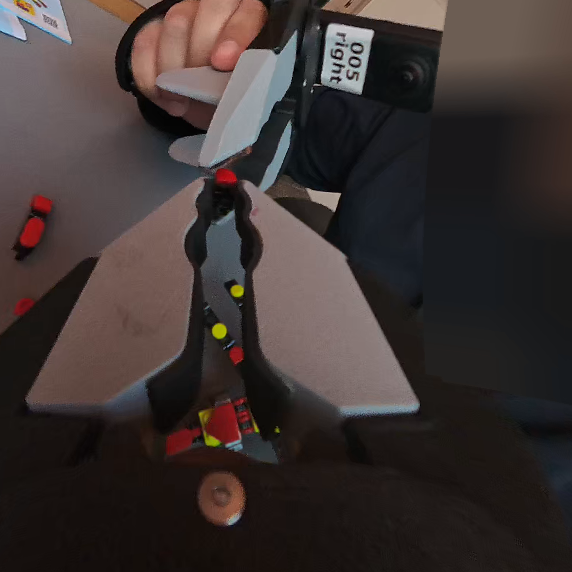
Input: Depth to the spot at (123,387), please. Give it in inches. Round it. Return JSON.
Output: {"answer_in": 3}
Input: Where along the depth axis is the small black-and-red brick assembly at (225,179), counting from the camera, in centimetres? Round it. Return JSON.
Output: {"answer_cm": 13}
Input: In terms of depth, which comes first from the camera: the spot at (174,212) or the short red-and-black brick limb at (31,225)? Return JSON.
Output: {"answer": "spot at (174,212)"}
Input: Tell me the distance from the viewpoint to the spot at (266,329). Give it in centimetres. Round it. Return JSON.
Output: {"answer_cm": 8}
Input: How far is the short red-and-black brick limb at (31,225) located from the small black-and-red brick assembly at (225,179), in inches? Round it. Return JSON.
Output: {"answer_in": 4}
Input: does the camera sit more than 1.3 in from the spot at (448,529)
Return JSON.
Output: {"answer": true}
